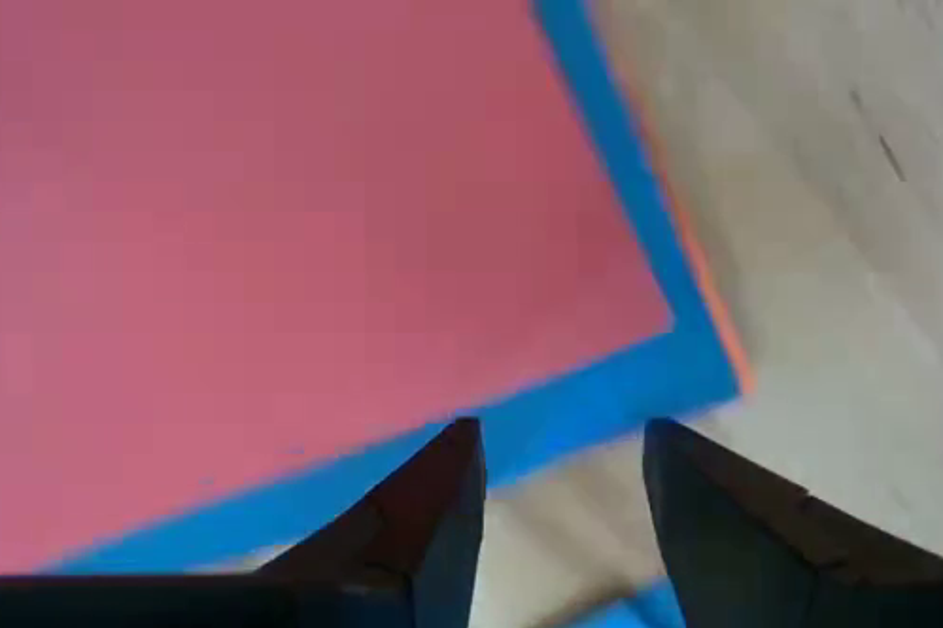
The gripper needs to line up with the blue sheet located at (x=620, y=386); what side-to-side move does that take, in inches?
right: 0.5 in
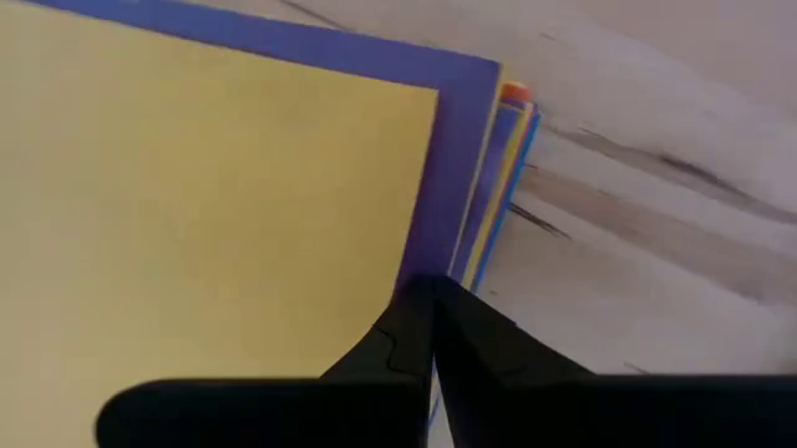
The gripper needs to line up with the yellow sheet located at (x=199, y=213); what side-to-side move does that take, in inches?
left: 2.6 in
